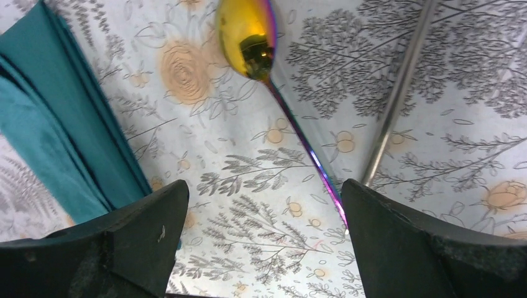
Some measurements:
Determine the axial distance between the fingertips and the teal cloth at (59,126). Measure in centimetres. Approx. 10.6 centimetres.
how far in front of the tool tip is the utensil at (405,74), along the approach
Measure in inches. 1.6 inches along the approach axis.
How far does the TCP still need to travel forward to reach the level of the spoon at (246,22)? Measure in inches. 2.7 inches or so.
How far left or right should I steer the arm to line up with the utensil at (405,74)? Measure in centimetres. Just about 7.5 centimetres to the right.
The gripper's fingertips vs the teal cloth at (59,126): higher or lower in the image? In the image, the gripper's fingertips appear lower than the teal cloth at (59,126).
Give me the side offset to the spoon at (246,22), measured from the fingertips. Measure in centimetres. 1.0 centimetres to the left, more or less.
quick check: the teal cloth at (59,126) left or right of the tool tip Left, I think.
